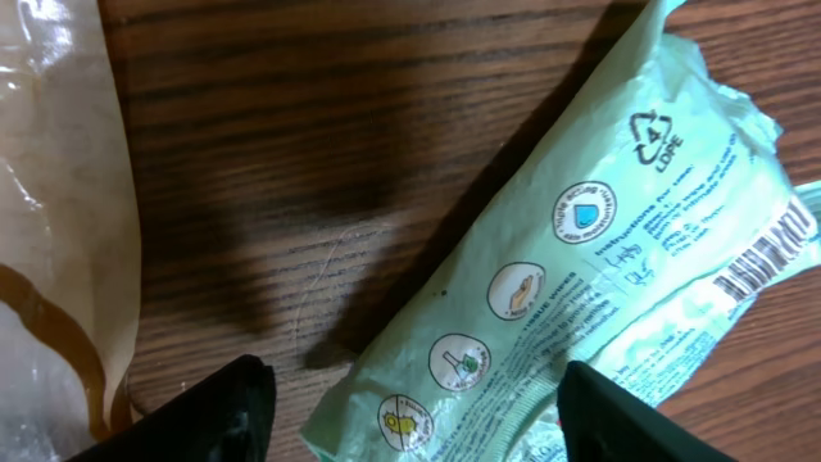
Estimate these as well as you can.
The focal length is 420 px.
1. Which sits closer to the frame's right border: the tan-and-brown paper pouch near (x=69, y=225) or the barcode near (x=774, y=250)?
the barcode
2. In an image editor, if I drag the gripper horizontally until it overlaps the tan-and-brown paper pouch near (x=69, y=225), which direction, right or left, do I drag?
left
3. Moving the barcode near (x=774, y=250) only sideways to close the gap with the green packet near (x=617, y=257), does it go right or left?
left
